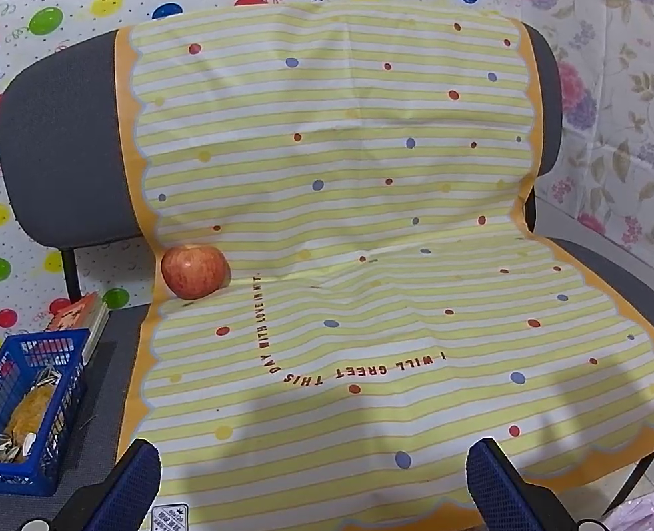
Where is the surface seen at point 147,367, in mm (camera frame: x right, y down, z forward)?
(-182, 99, 379)

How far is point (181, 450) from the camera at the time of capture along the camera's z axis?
28.6cm

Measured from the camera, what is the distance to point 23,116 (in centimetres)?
40.1

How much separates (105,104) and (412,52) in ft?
1.286

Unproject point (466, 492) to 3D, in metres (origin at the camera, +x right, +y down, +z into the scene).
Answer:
(0.108, 0.167, 0.264)

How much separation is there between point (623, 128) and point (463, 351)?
0.611m

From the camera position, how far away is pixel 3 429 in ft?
0.903

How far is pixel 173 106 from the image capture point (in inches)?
17.32

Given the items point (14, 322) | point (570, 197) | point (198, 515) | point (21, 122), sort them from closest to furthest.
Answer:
point (198, 515) < point (21, 122) < point (14, 322) < point (570, 197)

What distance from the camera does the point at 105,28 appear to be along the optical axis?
46.3 cm

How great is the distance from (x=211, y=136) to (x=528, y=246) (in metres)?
0.465

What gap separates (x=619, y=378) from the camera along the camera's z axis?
0.324 meters

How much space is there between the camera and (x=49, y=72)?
399 millimetres

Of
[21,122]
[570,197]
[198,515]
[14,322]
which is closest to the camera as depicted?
[198,515]

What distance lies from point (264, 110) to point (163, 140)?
12.3 cm

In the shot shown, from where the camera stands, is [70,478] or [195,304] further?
[195,304]

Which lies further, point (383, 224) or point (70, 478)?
point (383, 224)

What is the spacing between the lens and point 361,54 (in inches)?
18.68

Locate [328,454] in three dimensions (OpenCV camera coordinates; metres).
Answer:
(0.002, 0.135, 0.274)

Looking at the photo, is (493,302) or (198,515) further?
(493,302)

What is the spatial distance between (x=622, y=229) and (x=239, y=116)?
2.364 ft

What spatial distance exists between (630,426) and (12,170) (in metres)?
0.755

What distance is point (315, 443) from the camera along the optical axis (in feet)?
0.932
